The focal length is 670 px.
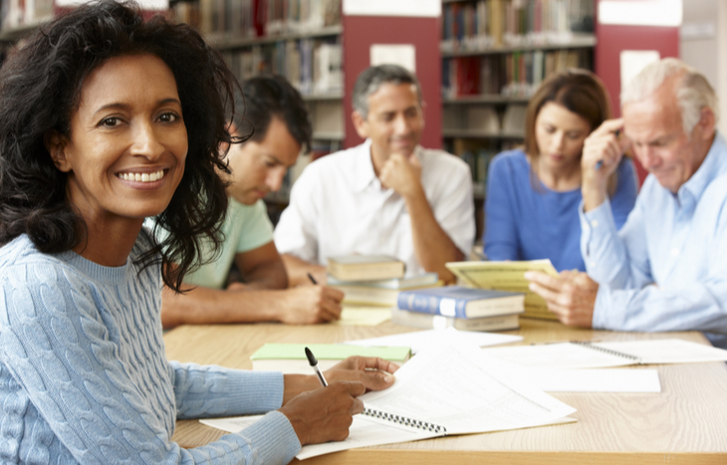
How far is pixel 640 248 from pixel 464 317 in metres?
0.74

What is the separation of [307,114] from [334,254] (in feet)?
1.99

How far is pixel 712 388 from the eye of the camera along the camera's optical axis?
1.07m

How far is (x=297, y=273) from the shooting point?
2236 millimetres

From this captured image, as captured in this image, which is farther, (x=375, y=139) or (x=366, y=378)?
(x=375, y=139)

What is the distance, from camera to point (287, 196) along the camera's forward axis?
4.83m

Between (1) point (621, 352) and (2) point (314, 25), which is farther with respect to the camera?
(2) point (314, 25)

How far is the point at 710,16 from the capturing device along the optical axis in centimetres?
458

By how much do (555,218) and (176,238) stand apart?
1741 millimetres

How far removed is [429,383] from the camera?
104 centimetres

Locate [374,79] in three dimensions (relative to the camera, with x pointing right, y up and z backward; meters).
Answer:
(0.04, 0.57, -2.50)

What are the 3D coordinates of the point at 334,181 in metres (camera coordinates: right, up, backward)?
(-0.11, 0.19, -2.56)

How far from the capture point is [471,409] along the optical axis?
3.16ft

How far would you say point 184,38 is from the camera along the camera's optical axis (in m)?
0.95

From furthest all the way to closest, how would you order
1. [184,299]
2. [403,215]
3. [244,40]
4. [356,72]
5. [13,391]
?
[244,40], [356,72], [403,215], [184,299], [13,391]

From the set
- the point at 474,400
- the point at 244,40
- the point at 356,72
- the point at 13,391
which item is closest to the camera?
the point at 13,391

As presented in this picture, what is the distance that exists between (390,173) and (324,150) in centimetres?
241

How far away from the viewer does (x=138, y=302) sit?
92 cm

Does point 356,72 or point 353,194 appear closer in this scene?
point 353,194

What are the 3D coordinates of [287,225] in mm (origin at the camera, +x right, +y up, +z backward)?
(-282, 26, -2486)

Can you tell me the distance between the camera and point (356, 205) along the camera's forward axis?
2535 millimetres

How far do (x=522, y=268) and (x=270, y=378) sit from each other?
2.44 ft

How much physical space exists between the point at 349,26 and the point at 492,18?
4.08ft
